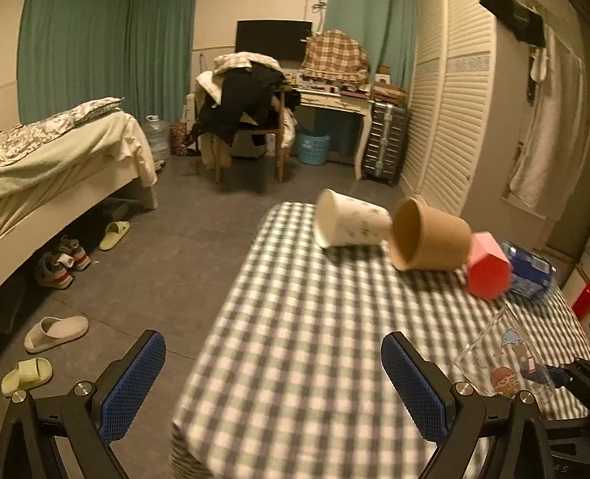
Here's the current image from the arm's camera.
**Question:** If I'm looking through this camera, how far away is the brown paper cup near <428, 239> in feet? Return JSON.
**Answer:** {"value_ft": 0.9}

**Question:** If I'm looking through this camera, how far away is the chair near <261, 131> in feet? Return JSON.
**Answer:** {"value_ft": 5.5}

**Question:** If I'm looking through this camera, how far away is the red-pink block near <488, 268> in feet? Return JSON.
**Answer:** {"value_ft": 0.9}

